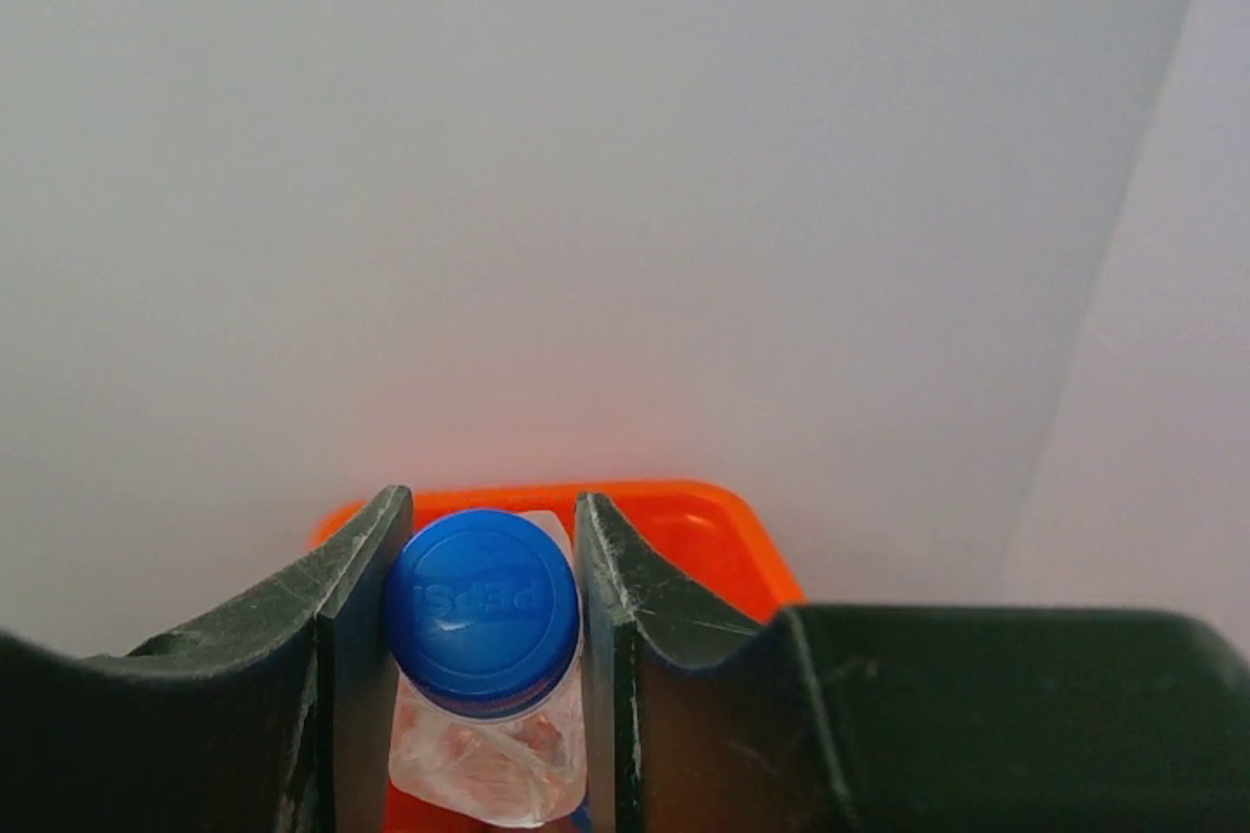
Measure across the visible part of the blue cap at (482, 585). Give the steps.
True size ~ 3.0 cm
Opposite edges: (482, 509), (482, 717)
Size in pixels = 717 - 509 = 208 px
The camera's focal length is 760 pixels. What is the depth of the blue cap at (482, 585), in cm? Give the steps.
Depth = focal length * true size / size in pixels = 760 * 3.0 / 208 = 11.0 cm
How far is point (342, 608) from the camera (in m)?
0.09
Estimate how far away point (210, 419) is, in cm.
52.1
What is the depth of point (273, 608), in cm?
8.6
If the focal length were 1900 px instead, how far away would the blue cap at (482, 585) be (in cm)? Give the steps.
Depth = focal length * true size / size in pixels = 1900 * 3.0 / 208 = 27.4 cm
